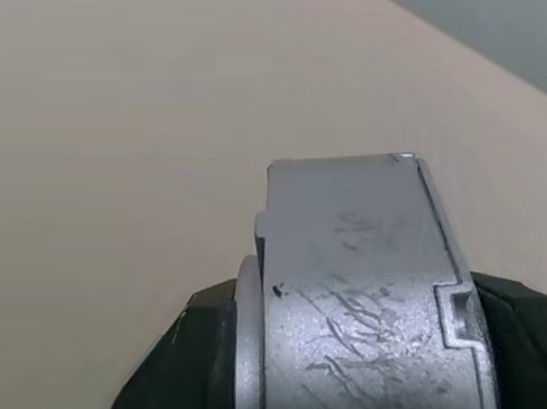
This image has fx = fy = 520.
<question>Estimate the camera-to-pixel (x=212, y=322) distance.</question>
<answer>around 7.7 cm</answer>
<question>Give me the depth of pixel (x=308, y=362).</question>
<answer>around 6.7 cm</answer>
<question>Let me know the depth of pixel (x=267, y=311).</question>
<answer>around 7.3 cm</answer>
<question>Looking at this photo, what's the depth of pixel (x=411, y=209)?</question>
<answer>around 8.8 cm</answer>
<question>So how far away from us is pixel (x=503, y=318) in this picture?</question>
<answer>around 7.4 cm</answer>
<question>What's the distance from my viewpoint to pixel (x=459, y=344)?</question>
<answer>around 6.8 cm</answer>
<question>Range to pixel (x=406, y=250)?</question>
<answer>around 8.1 cm</answer>
